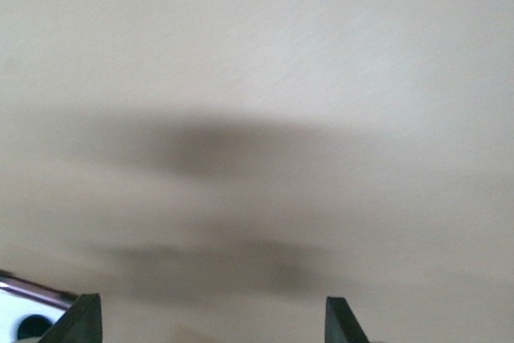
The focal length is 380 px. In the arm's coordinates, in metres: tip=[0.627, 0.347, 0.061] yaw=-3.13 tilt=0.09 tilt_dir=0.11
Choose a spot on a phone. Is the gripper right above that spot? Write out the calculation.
Phone: pixel (6, 308)
Where the gripper would land: (231, 252)
Error right in the picture ≈ -0.136 m
Error up in the picture ≈ -0.032 m
Picture right, in the arm's axes = (cos(yaw), sin(yaw)) = (cos(-3.13), sin(-3.13)) = (-1.000, -0.012)
Picture up, in the arm's axes = (-sin(yaw), cos(yaw)) = (0.012, -1.000)
Move = error right × picture right + error up × picture up = -0.136 × (-1.000, -0.012) + (-0.032) × (0.012, -1.000) = (0.136, 0.034) m
Goal = tip + move = (0.627, 0.347) + (0.136, 0.034) = (0.763, 0.381) m
Distance to move = √(0.136² + 0.034²) = 0.140 m
Lined up (within 0.02 m)? 0.140 ≥ 0.02, so no
